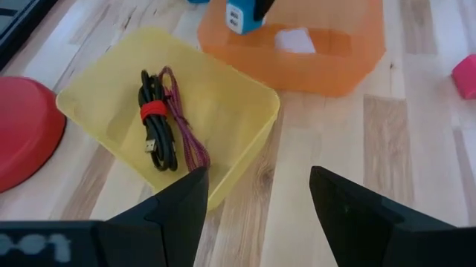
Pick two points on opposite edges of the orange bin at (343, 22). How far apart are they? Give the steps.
True span ≈ 18.3 cm
Opposite edges: (201, 48), (384, 48)
Span in pixels = 384 - 201 = 183 px
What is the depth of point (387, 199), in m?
0.07
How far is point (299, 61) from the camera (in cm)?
24.5
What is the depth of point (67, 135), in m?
0.28
